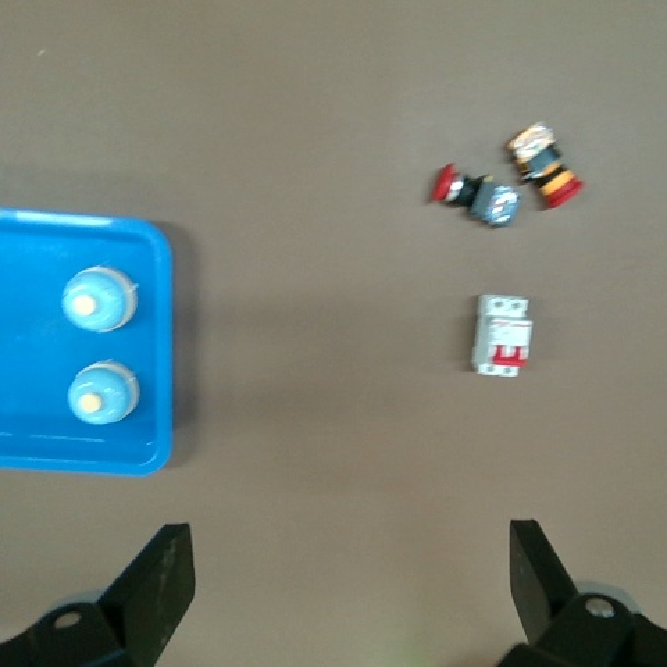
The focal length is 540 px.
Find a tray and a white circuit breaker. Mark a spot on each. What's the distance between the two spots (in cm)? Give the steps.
Tray: pixel (9, 263), depth ~ 53.8 cm
White circuit breaker: pixel (502, 325), depth ~ 50.0 cm
Gap in the image plane ~ 49.3 cm
Depth gap = 53.8 - 50.0 = 3.8 cm
Distance = sqrt(gap in the image plane**2 + depth gap**2) = sqrt(49.3**2 + 3.8**2) = 49.4 cm
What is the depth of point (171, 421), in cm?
55.1
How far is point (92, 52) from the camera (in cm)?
50.6
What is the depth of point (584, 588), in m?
0.628
